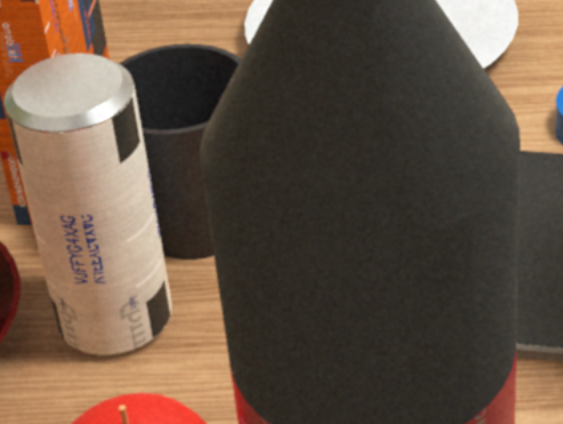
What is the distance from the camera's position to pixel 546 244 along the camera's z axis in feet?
2.30

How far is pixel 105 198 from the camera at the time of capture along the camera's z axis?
24.49 inches

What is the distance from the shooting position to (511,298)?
423 millimetres

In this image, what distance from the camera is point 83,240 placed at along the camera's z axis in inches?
24.94

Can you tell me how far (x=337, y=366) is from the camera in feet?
1.32

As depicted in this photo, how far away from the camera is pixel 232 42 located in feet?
2.86

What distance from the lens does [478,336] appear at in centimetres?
41.1
